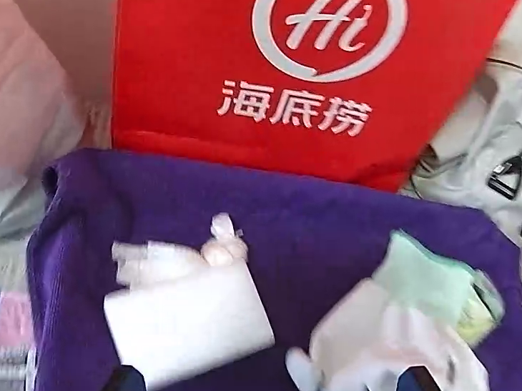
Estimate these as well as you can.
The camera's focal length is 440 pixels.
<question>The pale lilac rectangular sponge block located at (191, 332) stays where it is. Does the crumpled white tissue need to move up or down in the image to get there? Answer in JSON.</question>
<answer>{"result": "down"}</answer>
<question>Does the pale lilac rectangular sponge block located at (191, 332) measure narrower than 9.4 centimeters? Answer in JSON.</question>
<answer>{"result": true}</answer>
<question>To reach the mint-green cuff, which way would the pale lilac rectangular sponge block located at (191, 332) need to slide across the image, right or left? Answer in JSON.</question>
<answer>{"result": "right"}</answer>
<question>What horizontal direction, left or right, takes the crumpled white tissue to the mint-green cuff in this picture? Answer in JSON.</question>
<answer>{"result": "right"}</answer>
